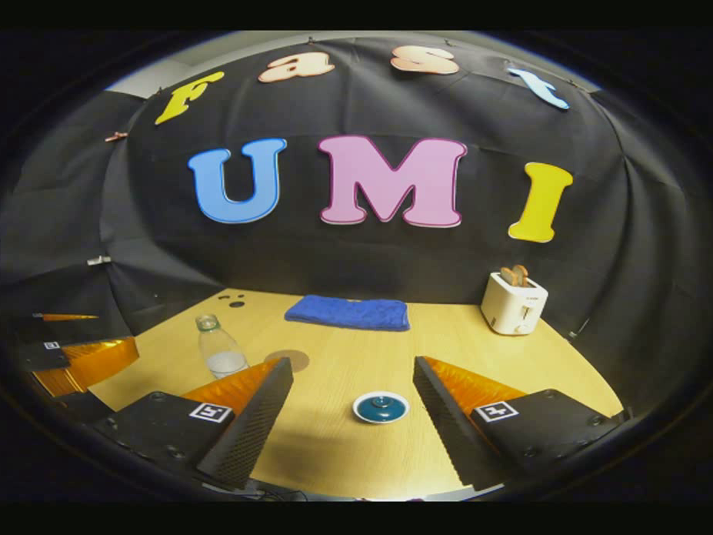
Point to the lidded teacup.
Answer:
[381, 408]

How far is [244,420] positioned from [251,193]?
64.5 cm

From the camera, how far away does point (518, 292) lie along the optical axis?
50.2 cm

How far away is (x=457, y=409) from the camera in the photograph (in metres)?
0.074

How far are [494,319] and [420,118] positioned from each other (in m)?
0.640

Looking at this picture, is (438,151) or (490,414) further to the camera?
(438,151)

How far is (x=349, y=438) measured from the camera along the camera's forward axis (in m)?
0.259

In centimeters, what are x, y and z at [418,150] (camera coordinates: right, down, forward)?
(14.9, -32.5, 47.8)

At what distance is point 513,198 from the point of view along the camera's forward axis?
0.507 meters

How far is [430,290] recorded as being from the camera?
0.694 m

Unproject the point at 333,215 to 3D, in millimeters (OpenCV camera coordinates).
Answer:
(-59, -153, 594)

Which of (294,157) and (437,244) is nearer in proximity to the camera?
(294,157)

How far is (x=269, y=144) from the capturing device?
49.3cm

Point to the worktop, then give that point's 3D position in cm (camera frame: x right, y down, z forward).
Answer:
[336, 443], at (-2.9, 29.6, 24.5)

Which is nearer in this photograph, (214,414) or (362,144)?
(214,414)

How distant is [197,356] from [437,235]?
713 mm

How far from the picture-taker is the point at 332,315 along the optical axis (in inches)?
25.51

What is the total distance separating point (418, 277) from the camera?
2.212 feet

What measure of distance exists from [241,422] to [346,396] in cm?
36.1
